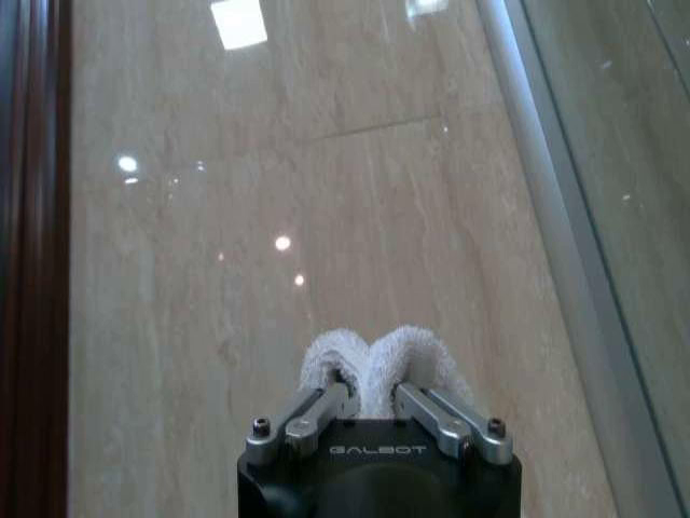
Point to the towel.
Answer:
[380, 360]

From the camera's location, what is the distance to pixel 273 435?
0.132 meters

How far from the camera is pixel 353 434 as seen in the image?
0.465ft

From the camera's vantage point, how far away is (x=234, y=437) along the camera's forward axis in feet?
1.182

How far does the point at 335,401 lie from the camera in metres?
0.159

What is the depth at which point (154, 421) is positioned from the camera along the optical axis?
1.203 ft

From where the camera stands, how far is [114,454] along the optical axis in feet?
1.186

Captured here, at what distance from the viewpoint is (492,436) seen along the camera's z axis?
132mm

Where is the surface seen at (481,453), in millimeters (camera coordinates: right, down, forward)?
(50, 52, 132)

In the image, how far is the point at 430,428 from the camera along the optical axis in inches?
5.60
